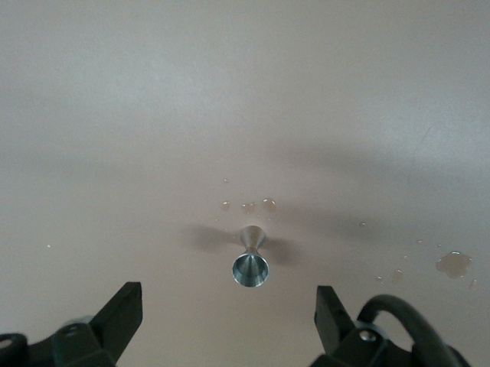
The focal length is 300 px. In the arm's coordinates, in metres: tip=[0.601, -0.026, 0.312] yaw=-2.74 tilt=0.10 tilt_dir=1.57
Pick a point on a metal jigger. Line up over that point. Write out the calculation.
Metal jigger: at (250, 267)
Where the gripper would land: (249, 189)
Error right in the picture ≈ 0.005 m
Error up in the picture ≈ -0.086 m
Picture right, in the arm's axes = (cos(yaw), sin(yaw)) = (cos(-2.74), sin(-2.74)) = (-0.920, -0.391)
Picture up, in the arm's axes = (-sin(yaw), cos(yaw)) = (0.391, -0.920)
Move = error right × picture right + error up × picture up = 0.005 × (-0.920, -0.391) + (-0.086) × (0.391, -0.920) = (-0.038, 0.077) m
Target = tip + move = (0.601, -0.026) + (-0.038, 0.077) = (0.563, 0.051) m
Length of the move = √((-0.038)² + 0.077²) = 0.086 m
Lined up to begin with (within 0.02 m)? 0.086 ≥ 0.02, so no
